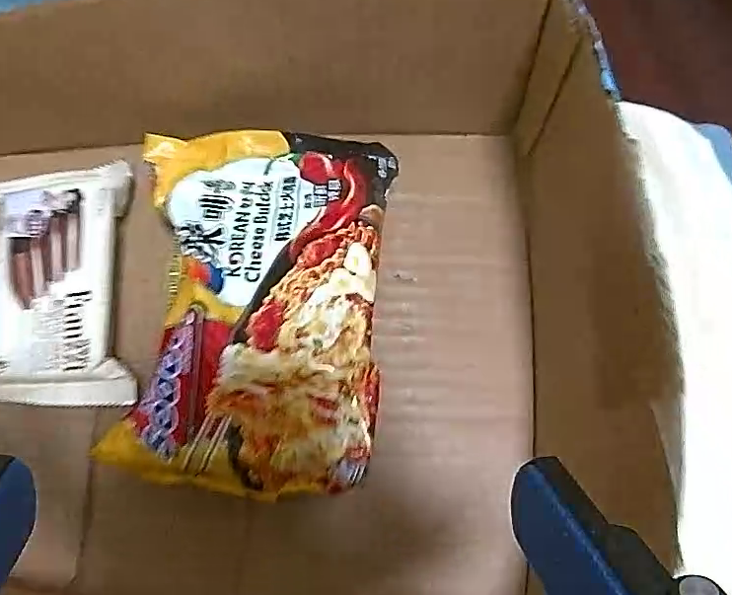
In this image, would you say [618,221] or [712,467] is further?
[712,467]

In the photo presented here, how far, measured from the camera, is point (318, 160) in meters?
0.268

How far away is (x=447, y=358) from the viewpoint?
0.258 metres

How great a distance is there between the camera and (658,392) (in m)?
0.152

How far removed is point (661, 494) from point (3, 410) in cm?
28.3

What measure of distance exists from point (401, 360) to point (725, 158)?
294 millimetres

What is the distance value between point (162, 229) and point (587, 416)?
206mm

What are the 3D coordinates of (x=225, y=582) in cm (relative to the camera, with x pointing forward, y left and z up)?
(23.5, 5.6, -12.2)

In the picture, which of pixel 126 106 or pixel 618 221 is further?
pixel 126 106

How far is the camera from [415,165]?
285mm

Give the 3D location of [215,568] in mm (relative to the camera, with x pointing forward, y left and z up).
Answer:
(237, 61, -117)

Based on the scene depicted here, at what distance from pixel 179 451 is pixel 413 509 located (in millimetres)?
99

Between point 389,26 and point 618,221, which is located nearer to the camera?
point 618,221

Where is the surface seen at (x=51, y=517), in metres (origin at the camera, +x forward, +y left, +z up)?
(0.244, 0.143, -0.105)

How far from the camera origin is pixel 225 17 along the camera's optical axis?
0.749ft

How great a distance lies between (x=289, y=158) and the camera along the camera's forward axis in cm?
26.7

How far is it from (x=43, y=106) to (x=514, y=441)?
275mm

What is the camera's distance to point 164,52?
9.56 inches

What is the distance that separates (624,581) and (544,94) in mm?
205

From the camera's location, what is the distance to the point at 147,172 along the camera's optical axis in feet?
0.950

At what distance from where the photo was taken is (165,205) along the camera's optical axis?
26.0 centimetres
